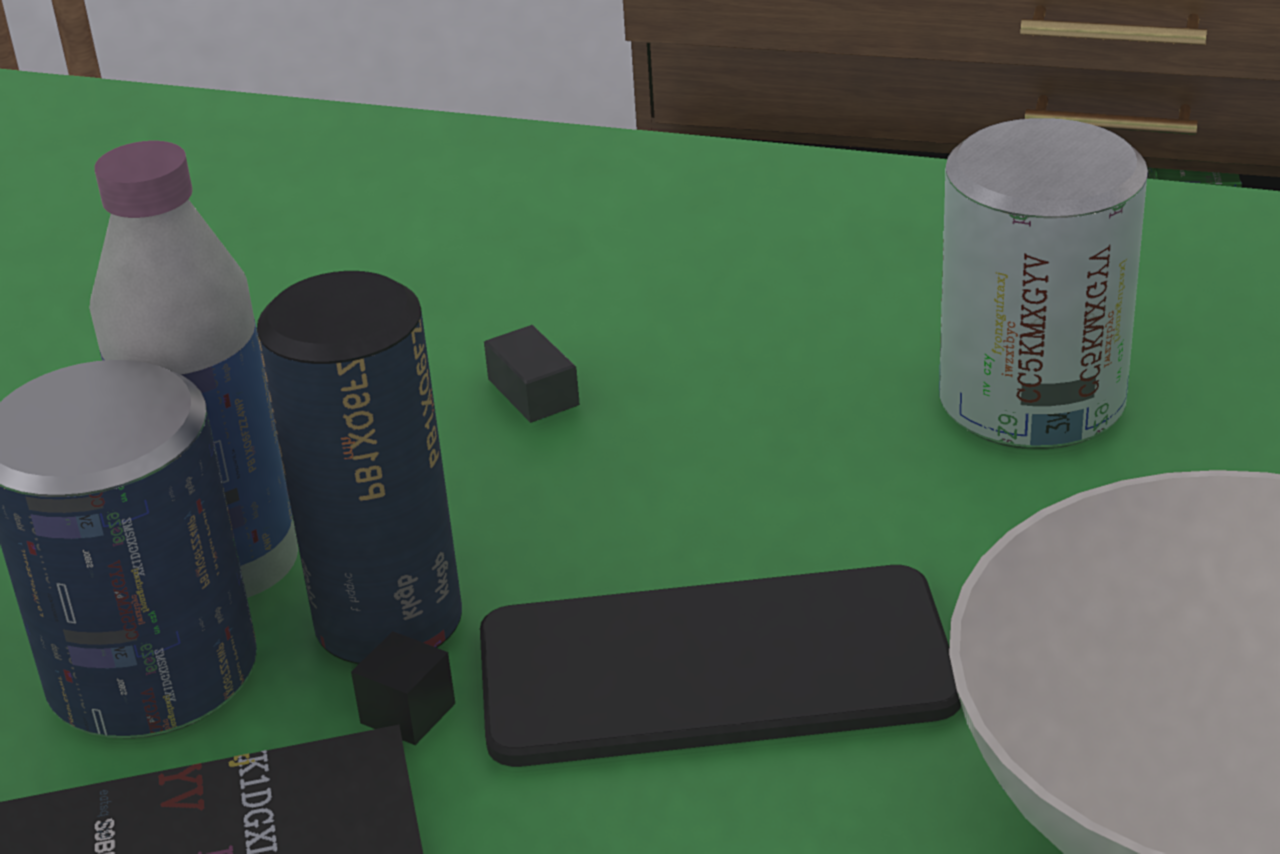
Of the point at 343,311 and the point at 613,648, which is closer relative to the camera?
the point at 343,311

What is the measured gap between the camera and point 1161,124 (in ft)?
5.076

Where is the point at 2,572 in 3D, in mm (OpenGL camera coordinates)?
(-240, -55, -782)

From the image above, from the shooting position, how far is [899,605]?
0.723 m

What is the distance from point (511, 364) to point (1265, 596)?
1.028 ft

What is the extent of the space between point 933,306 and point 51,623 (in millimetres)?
407

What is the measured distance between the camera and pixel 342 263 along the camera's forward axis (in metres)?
0.960

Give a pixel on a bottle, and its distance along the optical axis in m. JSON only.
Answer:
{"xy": [193, 335], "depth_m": 0.697}

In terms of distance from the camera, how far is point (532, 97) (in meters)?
2.496

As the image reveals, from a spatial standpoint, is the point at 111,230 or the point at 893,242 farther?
the point at 893,242

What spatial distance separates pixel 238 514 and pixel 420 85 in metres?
1.860

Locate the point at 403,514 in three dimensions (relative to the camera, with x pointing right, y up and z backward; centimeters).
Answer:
(-7.8, -2.9, -68.8)

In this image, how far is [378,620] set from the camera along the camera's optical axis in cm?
70.8

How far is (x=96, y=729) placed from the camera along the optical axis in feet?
2.285

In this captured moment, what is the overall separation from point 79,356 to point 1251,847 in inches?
21.10

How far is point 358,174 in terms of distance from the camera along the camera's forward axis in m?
1.032

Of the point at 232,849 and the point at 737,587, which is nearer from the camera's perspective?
the point at 232,849

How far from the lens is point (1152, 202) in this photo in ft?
3.161

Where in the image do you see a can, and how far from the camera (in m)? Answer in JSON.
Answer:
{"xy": [362, 460], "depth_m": 0.670}
